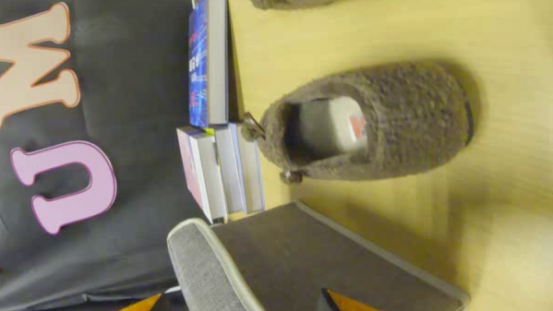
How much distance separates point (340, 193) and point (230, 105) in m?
0.333

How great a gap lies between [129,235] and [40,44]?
29.80 inches

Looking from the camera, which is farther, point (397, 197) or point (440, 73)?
point (397, 197)

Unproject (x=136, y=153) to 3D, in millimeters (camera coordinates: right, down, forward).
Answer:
(-413, -13, 830)

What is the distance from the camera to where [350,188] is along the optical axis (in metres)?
0.296

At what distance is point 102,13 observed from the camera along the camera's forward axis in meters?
0.672

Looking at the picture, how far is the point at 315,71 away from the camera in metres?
0.305

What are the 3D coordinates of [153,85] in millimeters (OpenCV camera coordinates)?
(-346, -240, 802)

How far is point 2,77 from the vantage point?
1.881 feet

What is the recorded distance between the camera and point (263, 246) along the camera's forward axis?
11.09 inches

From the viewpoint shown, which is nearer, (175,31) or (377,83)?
(377,83)

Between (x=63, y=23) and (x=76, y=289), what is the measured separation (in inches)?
40.67

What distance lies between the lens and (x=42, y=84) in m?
0.647

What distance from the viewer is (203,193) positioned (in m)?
0.509

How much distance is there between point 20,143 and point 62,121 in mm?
160

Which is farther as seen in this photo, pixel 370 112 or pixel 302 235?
pixel 302 235

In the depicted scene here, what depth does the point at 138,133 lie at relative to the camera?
2.686 ft

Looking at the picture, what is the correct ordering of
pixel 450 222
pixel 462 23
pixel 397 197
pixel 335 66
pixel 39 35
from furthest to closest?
pixel 39 35, pixel 335 66, pixel 397 197, pixel 450 222, pixel 462 23

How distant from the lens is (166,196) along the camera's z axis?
2.966 ft

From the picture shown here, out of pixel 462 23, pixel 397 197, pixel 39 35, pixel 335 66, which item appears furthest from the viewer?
pixel 39 35

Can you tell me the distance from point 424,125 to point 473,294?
0.149 m

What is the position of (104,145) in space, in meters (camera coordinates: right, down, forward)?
(-0.495, -0.045, 0.781)

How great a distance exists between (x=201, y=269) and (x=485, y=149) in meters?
0.234
